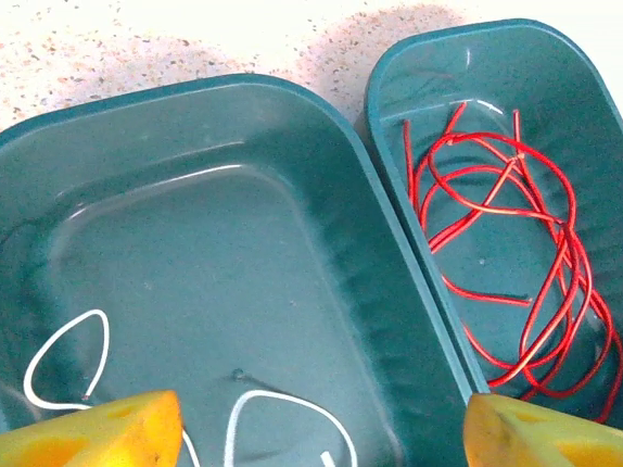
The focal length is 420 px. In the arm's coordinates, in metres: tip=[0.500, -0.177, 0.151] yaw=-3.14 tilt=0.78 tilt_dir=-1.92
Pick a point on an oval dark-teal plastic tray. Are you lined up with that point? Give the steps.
Oval dark-teal plastic tray: pixel (215, 212)
Where the gripper would land if lowered vertically: (239, 387)
Offset right in the picture ~ -0.019 m
Offset up in the picture ~ 0.090 m
Picture right, in the arm's axes = (cos(yaw), sin(yaw)) = (cos(-3.14), sin(-3.14)) = (-1.000, -0.002)
Picture up, in the arm's axes = (-sin(yaw), cos(yaw)) = (0.002, -1.000)
Move = offset right * picture right + offset up * picture up = -0.019 * (-1.000, -0.002) + 0.090 * (0.002, -1.000) = (0.019, -0.090) m
Goal = tip + move = (0.500, -0.177) + (0.019, -0.090) = (0.519, -0.267) m
Length of the move = sqrt(0.019**2 + (-0.090)**2) = 0.092 m
Lined up (within 0.02 m)? 0.092 >= 0.02, so no
